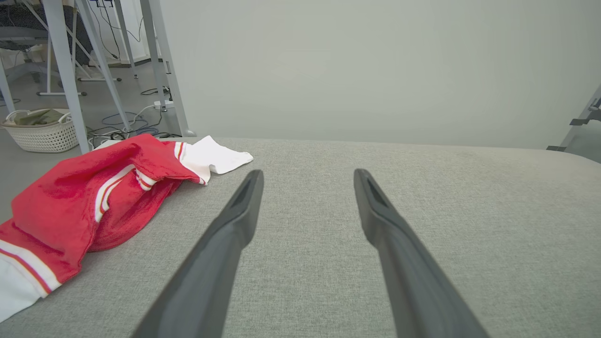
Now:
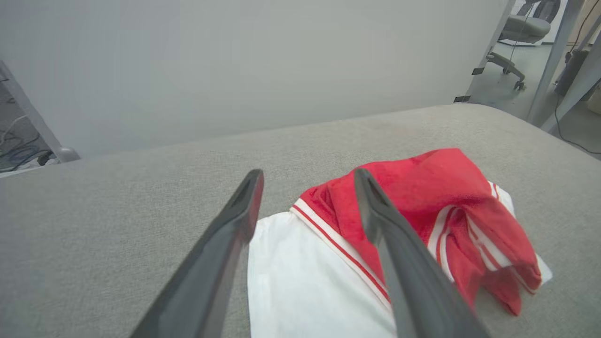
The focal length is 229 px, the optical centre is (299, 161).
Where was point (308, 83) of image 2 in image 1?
[395, 109]
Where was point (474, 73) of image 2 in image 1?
[572, 123]
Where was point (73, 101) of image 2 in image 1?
[208, 96]
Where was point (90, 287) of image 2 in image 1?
hidden
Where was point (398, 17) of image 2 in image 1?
[495, 59]
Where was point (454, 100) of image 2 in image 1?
[547, 148]
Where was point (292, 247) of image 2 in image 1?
hidden
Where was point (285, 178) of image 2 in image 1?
[374, 176]
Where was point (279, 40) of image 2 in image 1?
[376, 69]
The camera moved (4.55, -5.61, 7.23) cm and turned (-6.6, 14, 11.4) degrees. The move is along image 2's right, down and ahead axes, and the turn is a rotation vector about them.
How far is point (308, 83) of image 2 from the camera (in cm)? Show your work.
Same point in image 1: (395, 109)
Lens distortion: small
With the camera's turn undone = (395, 109) rotated by (6.6, -14, -11.4) degrees = (323, 72)
Shift in x = 323 − 308 = 15 px
Pixels from centre = 323 − 299 = 24 px
Depth = (focal length × move right − pixels from centre × move ahead) ÷ shift = (229 × 4.55 − 24 × 7.23) ÷ 15 = (1041.95 − 173.52) ÷ 15 = 868.43 ÷ 15 = 57.9 cm
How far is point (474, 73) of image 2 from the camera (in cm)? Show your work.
Same point in image 1: (572, 123)
Lens distortion: too large to triangulate
Depth ≈ 69.7 cm
